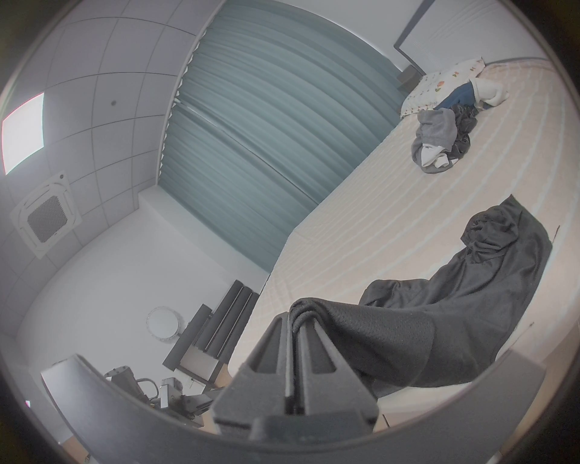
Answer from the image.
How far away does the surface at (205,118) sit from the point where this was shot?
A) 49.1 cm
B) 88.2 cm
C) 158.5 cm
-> C) 158.5 cm
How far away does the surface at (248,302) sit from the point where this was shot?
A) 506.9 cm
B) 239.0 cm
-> B) 239.0 cm
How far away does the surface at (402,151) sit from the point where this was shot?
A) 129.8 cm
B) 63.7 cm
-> B) 63.7 cm
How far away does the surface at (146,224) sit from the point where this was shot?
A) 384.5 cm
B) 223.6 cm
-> B) 223.6 cm
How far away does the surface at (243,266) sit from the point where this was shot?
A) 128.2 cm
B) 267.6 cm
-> B) 267.6 cm
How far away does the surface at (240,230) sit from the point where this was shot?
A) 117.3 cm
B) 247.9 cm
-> B) 247.9 cm
